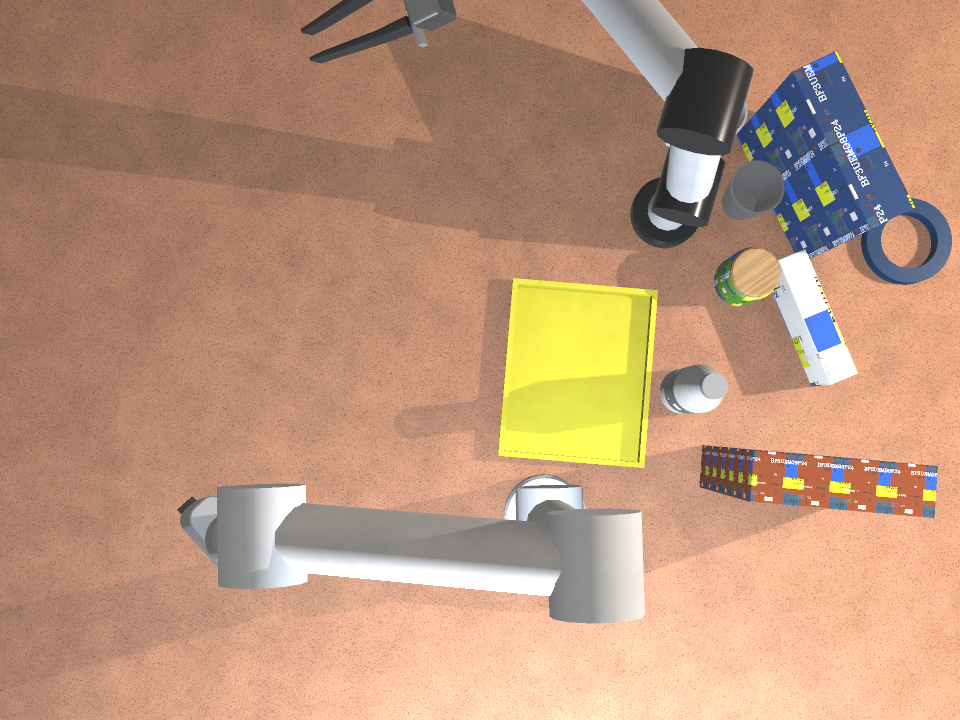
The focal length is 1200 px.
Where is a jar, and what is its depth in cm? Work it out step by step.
Position in the image: (747, 276)
Edge pixels: (735, 253), (758, 299)
Size in pixels = sqrt((758 - 735)^2 + (299 - 253)^2) = 51 px
Real size ≈ 6.6 cm
Distance from the camera = focal length * real size / size in pixels = 1200 * 6.6 / 51 = 155.3 cm
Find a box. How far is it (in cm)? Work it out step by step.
Position in the image: (825, 158)
Edge pixels: (781, 84), (857, 235)
Size in pixels = sqrt((857 - 781)^2 + (235 - 84)^2) = 169 px
Real size ≈ 19.5 cm
Distance from the camera = focal length * real size / size in pixels = 1200 * 19.5 / 169 = 138.5 cm
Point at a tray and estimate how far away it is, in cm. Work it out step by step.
Position in the image: (578, 373)
Edge pixels: (571, 461), (585, 284)
Size in pixels = sqrt((585 - 571)^2 + (461 - 284)^2) = 178 px
Real size ≈ 23.9 cm
Distance from the camera = focal length * real size / size in pixels = 1200 * 23.9 / 178 = 161.1 cm
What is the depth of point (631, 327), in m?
1.614
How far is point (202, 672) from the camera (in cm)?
159.4
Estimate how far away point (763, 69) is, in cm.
163.6
